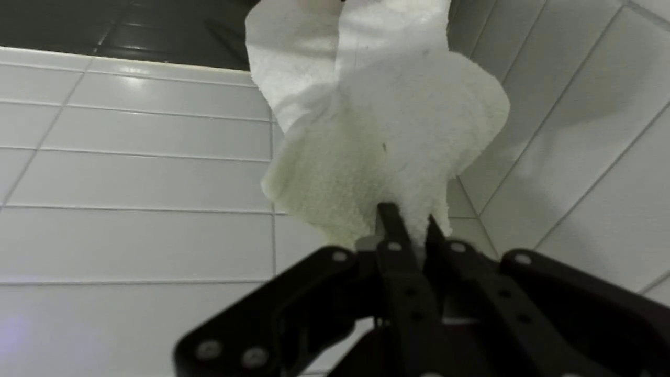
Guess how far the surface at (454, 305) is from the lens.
0.117 metres
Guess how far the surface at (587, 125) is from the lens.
0.289 metres
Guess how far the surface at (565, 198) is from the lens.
0.305 metres
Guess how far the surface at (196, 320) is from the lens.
0.282 metres
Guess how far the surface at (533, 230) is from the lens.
0.338 metres
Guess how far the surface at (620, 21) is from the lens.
0.266 metres
